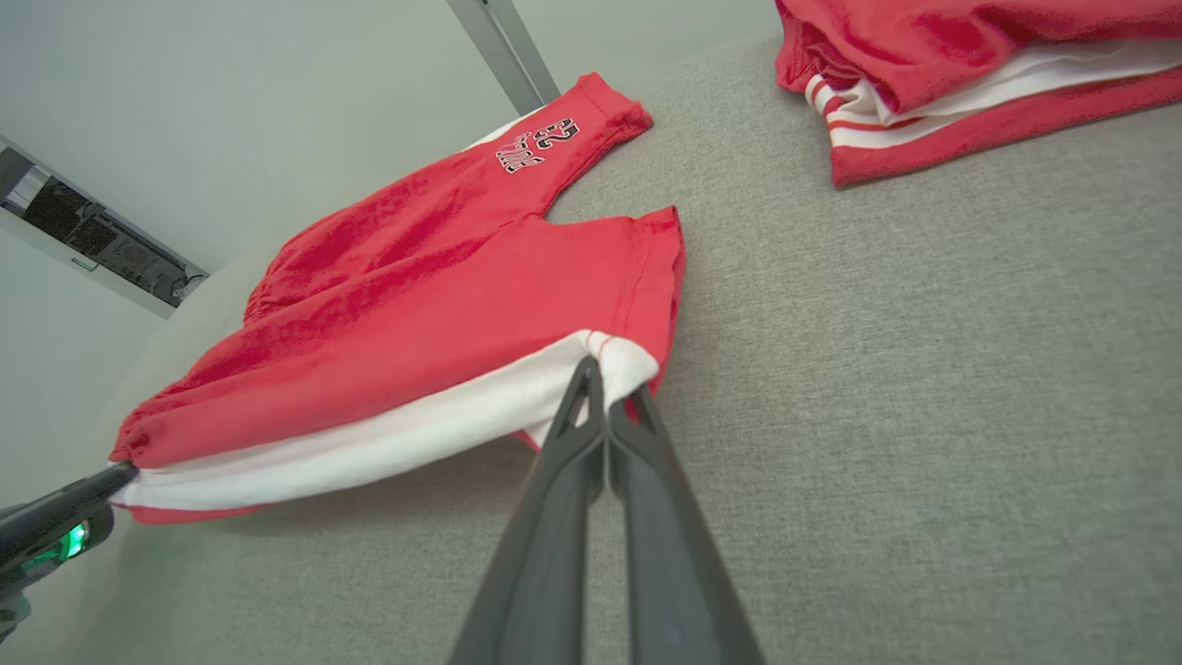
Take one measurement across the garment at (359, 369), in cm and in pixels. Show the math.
Real span ≈ 32.3 cm
Edges: (116, 503), (640, 217)
Span in pixels = sqrt((640 - 116)^2 + (503 - 217)^2) = 597 px
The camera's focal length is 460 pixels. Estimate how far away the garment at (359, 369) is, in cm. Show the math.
Distance from the camera = focal length * real span / span in pixels = 460 * 32.3 / 597 = 24.9 cm
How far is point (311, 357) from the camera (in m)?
0.250
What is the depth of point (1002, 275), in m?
0.150
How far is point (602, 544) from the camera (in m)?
0.157
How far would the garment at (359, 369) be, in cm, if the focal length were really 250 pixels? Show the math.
Distance from the camera = focal length * real span / span in pixels = 250 * 32.3 / 597 = 13.5 cm
